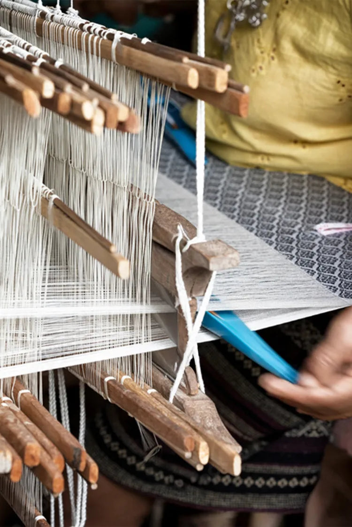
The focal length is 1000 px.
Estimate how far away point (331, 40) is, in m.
1.340
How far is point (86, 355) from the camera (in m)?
1.044
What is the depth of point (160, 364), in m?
1.108
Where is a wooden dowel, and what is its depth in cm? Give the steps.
Pixel: (129, 57)
Edge pixels: (36, 24), (197, 81)
Apparent span = √((197 - 36)² + (81 - 24)²) = 171 px
Actual span ≈ 16.1 cm
Depth = focal length × actual span / apparent span = 1000 × 16.1 / 171 = 94.2 cm
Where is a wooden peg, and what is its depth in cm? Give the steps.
Pixel: (138, 409)
Edge pixels: (72, 367), (193, 447)
Apparent span = √((193 - 72)² + (447 - 367)²) = 145 px
Actual span ≈ 14.8 cm
Depth = focal length × actual span / apparent span = 1000 × 14.8 / 145 = 102.1 cm
